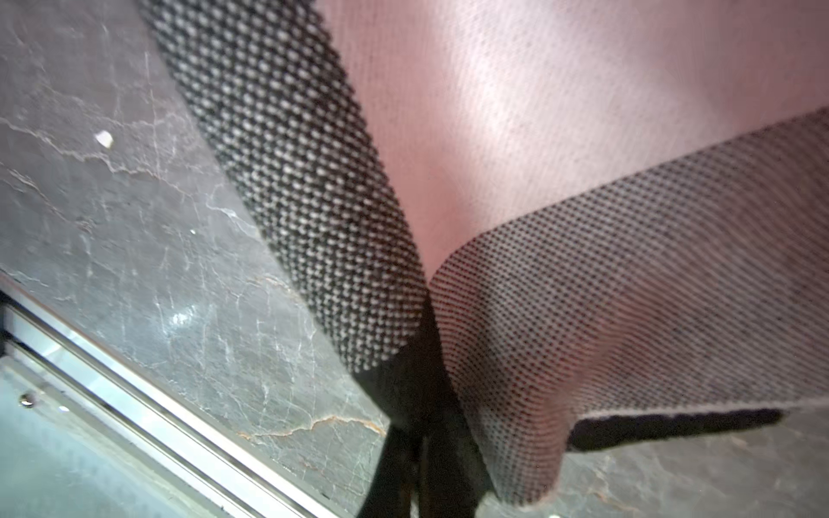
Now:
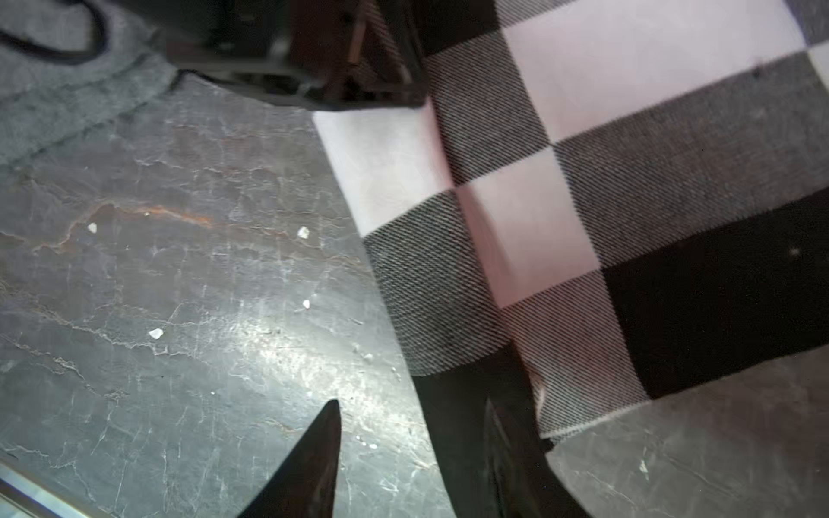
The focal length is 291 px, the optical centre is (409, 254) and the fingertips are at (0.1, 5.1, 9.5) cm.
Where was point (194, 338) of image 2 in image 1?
[153, 148]
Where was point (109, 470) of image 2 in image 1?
[108, 310]
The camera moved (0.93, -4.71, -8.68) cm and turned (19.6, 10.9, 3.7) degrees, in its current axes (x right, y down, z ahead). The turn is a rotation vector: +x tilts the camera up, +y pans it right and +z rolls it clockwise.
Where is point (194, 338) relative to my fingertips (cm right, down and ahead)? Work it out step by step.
Same point in image 1: (153, 148)
Lens distortion: small
Corrected for the turn = (153, 148) rotated by (-19.6, -10.9, -3.7) degrees = (51, 262)
Parallax in x = 51 - 194 = -143 px
Pixels from centre = 51 - 409 = -358 px
Depth = (focal length * move right - pixels from centre * move ahead) / parallax = (291 * 0.93 - (-358) * (-8.68)) / (-143) = (270.63 - 3107.44) / (-143) = -2836.81 / (-143) = 19.8 cm
Right of the camera ~ -14.6 cm
Down from the camera ~ 5.4 cm
From the fingertips = (right, down, depth) - fingertips = (-14.6, 5.4, 19.8) - (0.1, 5.1, 9.5) = (-14.7, 0.3, 10.3) cm
Between the fingers? no
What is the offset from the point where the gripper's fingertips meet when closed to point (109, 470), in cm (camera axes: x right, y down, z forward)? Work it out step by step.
Same point in image 1: (108, 310)
Lens distortion: small
Corrected for the turn = (108, 310) rotated by (-19.6, -10.9, -3.7) degrees = (-108, 498)
Parallax in x = -108 - 109 = -217 px
Pixels from centre = -108 - 409 = -517 px
Depth = (focal length * move right - pixels from centre * move ahead) / parallax = (291 * 0.93 - (-517) * (-8.68)) / (-217) = (270.63 - 4487.56) / (-217) = -4216.93 / (-217) = 19.4 cm
Right of the camera ~ -20.0 cm
Down from the camera ~ 13.5 cm
From the fingertips = (right, down, depth) - fingertips = (-20.0, 13.5, 19.4) - (0.1, 5.1, 9.5) = (-20.1, 8.4, 9.9) cm
Between the fingers? no
